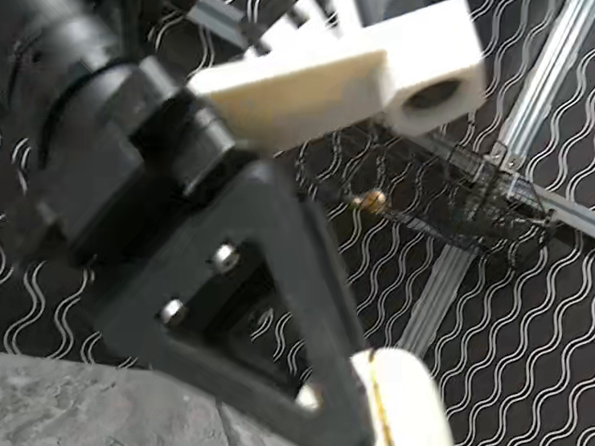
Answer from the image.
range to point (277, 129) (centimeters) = 18.7
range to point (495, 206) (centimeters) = 85.7
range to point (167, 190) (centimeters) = 15.4
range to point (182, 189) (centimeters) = 15.3
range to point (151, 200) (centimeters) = 15.3
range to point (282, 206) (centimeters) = 15.3
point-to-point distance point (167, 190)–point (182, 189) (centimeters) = 0.4
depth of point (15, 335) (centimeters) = 67.1
